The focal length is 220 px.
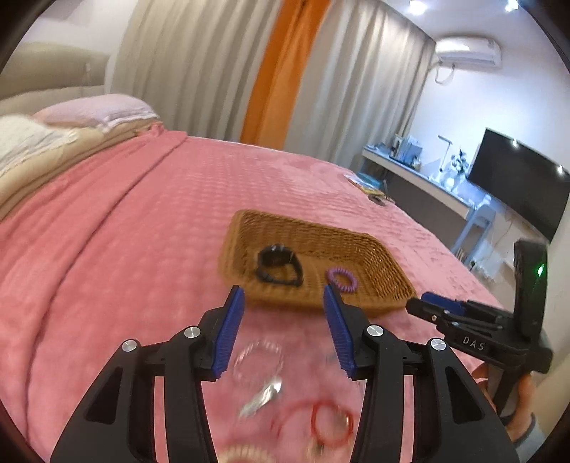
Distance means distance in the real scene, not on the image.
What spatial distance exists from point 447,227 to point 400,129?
1309 mm

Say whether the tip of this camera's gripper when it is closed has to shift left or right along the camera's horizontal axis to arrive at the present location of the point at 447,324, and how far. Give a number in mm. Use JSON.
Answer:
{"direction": "right", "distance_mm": 134}

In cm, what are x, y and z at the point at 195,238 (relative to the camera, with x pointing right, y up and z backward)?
(-16.2, -0.4, -37.8)

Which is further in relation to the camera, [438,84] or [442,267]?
[438,84]

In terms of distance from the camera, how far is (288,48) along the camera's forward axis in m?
1.437

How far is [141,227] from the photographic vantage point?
35.3 cm

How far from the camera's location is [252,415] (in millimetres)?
159

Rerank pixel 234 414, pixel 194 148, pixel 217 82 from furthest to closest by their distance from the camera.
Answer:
1. pixel 217 82
2. pixel 194 148
3. pixel 234 414

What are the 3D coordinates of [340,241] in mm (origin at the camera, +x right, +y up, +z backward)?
(110, -11, -421)

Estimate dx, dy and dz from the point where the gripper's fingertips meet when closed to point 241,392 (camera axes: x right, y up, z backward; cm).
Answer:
(-4.4, -12.4, -4.7)

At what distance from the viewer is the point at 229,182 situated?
65.9cm

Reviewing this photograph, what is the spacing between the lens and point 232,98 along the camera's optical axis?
5.296 feet

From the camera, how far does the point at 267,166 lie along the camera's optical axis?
0.951 meters

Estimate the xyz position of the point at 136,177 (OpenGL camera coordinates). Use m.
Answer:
(-0.416, 0.165, -0.501)

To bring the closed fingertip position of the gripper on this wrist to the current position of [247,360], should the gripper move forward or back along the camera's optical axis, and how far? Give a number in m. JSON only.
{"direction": "forward", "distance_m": 0.084}

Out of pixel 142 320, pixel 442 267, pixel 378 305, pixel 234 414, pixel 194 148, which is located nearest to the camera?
pixel 234 414

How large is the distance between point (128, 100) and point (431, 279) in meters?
1.487

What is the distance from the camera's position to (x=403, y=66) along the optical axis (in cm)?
165.1

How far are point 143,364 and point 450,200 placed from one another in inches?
64.26

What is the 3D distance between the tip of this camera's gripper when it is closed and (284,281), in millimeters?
169

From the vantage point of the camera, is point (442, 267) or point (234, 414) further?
point (442, 267)

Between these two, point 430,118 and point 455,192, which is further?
point 430,118

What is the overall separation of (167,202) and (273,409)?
46.5 centimetres

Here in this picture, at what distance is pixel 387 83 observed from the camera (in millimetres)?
1767

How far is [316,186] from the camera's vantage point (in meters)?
0.864

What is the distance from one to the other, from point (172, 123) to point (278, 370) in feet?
6.862

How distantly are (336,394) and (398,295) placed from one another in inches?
7.42
